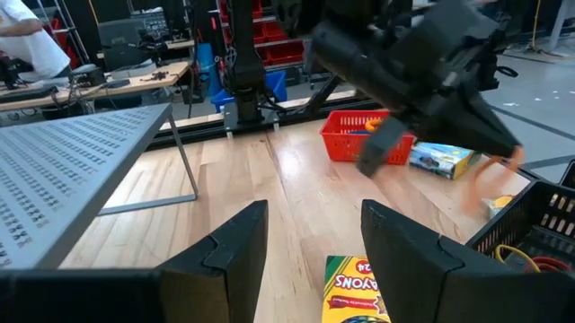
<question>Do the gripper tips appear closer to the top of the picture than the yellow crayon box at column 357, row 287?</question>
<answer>Yes.</answer>
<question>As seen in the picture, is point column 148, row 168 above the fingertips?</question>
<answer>Yes.</answer>
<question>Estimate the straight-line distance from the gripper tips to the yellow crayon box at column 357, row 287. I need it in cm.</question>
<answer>The yellow crayon box at column 357, row 287 is 18.2 cm away.</answer>
